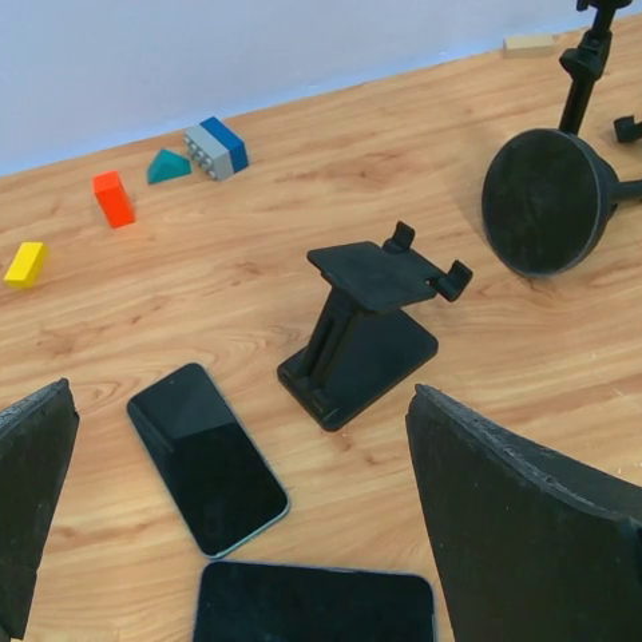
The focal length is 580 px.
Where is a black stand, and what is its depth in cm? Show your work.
Location: (367, 347)
Opposite edges: (283, 383), (423, 257)
Apparent span = sqrt((423 - 283)**2 + (383 - 257)**2) = 188 px
Physical span ~ 14.0 cm
Distance from the camera = focal length * physical span / apparent span = 580 * 14.0 / 188 = 43.2 cm
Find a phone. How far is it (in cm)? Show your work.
Location: (229, 495)
Opposite edges: (165, 484), (247, 434)
Apparent span = sqrt((247 - 165)**2 + (484 - 434)**2) = 96 px
Physical span ~ 7.0 cm
Distance from the camera = focal length * physical span / apparent span = 580 * 7.0 / 96 = 42.3 cm
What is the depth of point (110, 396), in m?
0.482
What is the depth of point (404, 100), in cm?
64.1
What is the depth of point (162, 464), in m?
0.431
